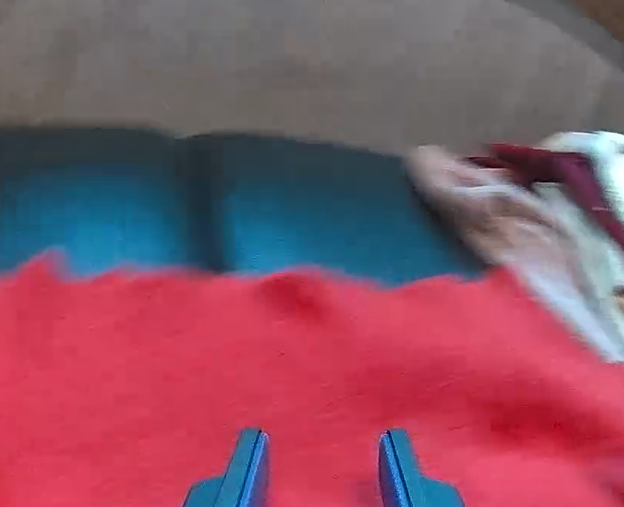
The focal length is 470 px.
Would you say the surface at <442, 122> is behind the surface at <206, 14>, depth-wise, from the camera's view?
Yes
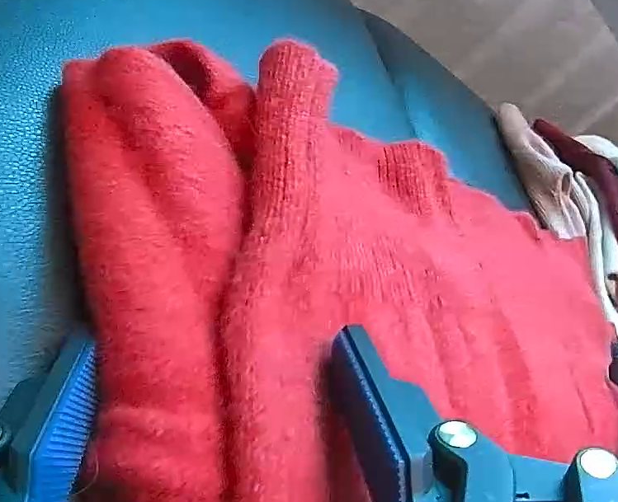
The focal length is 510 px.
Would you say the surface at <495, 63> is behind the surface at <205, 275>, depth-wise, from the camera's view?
Yes
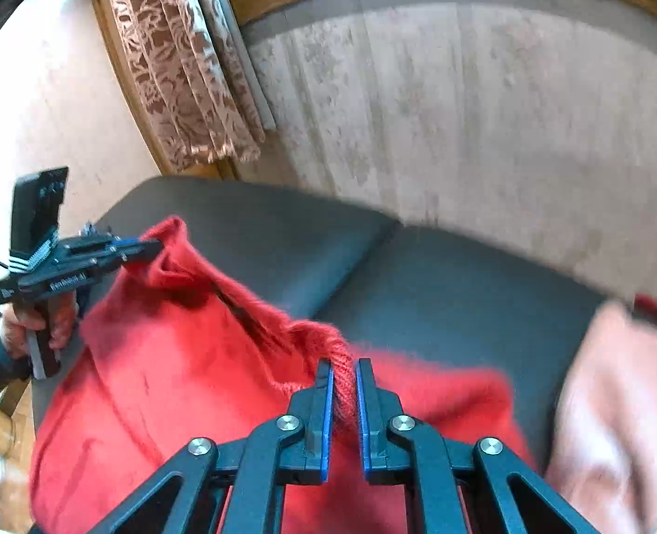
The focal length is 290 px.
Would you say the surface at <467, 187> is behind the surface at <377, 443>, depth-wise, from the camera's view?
Yes
